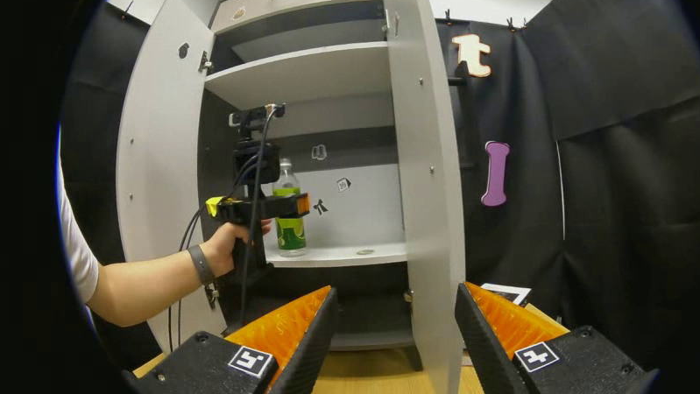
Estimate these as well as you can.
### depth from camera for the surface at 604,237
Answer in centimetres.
62.0

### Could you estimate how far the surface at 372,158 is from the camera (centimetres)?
73.6

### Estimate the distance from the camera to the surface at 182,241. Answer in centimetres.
44.8

